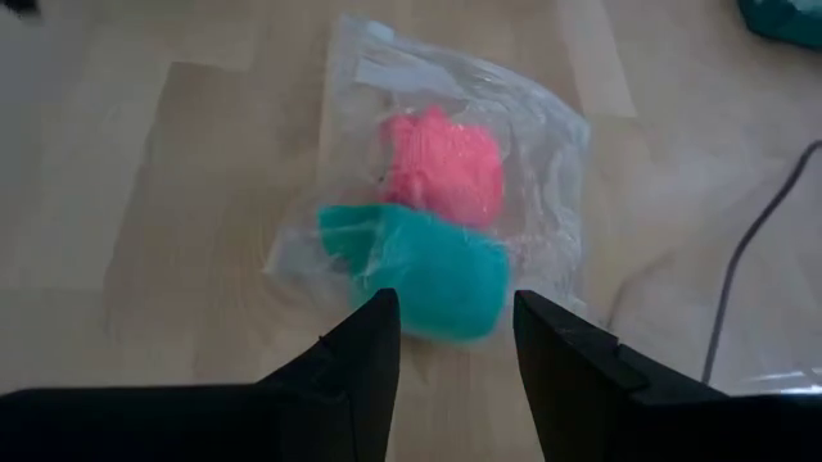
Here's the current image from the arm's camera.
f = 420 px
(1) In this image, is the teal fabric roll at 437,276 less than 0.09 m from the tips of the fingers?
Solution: yes
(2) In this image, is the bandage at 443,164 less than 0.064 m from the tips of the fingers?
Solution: no
